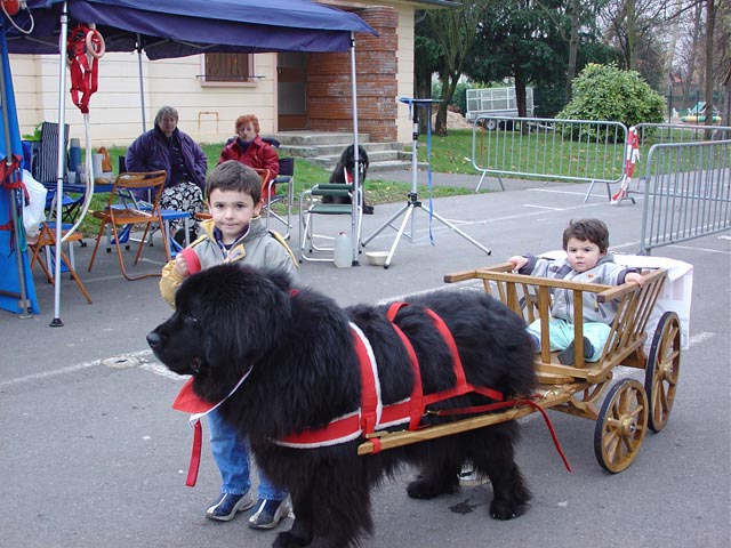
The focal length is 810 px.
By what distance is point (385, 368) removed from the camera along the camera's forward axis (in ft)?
9.81

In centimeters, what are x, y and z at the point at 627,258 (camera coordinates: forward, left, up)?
(481, -156, 9)

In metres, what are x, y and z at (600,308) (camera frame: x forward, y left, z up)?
(4.38, -1.27, -0.19)

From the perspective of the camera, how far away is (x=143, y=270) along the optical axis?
8.98 metres

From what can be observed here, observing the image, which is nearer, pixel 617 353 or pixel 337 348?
pixel 337 348

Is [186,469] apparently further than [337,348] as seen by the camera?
Yes

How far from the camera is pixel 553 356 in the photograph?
4305mm

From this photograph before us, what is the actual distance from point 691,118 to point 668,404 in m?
41.8

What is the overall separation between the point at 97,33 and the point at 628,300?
16.9 feet

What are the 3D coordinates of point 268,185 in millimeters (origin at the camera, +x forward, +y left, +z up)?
(9523, 1135, 1041)

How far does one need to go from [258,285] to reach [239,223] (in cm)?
82

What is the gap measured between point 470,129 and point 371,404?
103 feet

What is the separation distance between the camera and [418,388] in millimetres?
3098

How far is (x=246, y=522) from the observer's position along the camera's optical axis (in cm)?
366

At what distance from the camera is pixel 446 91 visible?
91.5 feet

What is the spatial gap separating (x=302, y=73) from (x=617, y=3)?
2420 centimetres

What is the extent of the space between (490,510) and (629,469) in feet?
3.10

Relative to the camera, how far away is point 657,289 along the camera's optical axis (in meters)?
4.43

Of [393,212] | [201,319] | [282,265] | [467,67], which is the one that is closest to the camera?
[201,319]

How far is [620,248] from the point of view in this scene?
10.6m

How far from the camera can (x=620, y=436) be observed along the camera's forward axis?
13.6ft

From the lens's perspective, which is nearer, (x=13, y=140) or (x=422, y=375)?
(x=422, y=375)

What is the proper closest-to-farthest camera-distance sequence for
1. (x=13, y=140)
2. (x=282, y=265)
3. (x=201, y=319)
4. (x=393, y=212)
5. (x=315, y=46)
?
1. (x=201, y=319)
2. (x=282, y=265)
3. (x=13, y=140)
4. (x=315, y=46)
5. (x=393, y=212)
